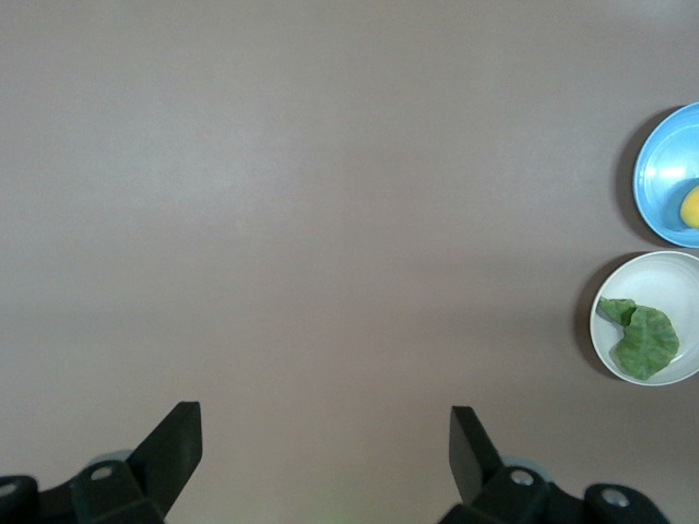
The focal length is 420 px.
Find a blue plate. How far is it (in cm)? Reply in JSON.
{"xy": [664, 163], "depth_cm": 58.3}
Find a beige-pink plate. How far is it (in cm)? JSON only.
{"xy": [668, 275], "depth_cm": 60.7}
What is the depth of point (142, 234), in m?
0.61
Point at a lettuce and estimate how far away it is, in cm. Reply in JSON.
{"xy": [644, 338], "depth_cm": 58.2}
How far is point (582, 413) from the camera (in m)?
0.64
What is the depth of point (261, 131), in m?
0.58
